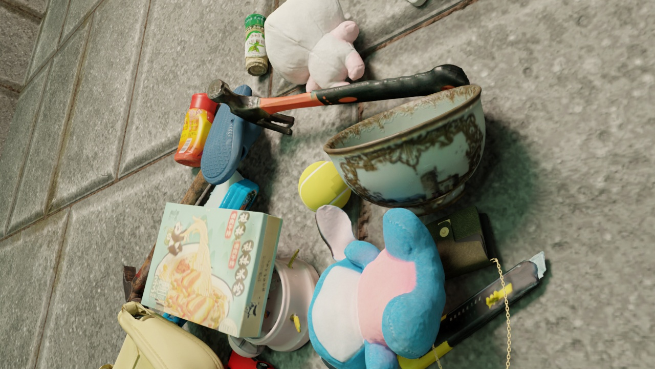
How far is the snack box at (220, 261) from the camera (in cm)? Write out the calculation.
Opposite edges: (227, 208), (204, 326)
True size ≈ 15.3 cm
Size in the image = √((227 - 204)² + (326 - 208)²) = 120 px
Focal length ≈ 470 px
Depth = focal length · true size / size in the image = 470 · 15.3 / 120 = 59.9 cm
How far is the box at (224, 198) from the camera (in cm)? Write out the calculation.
Opposite edges: (242, 177), (163, 317)
True size ≈ 25.2 cm
Size in the image = √((242 - 163)² + (317 - 177)²) = 161 px
Depth = focal length · true size / size in the image = 470 · 25.2 / 161 = 73.6 cm
